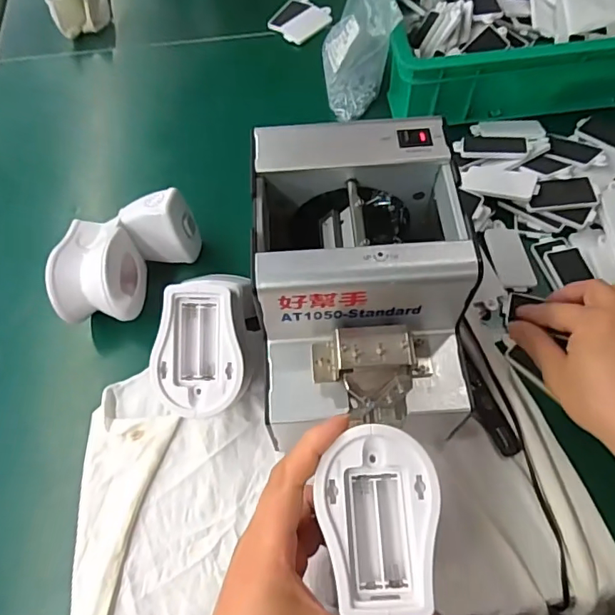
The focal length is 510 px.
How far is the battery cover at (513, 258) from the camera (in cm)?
44.0
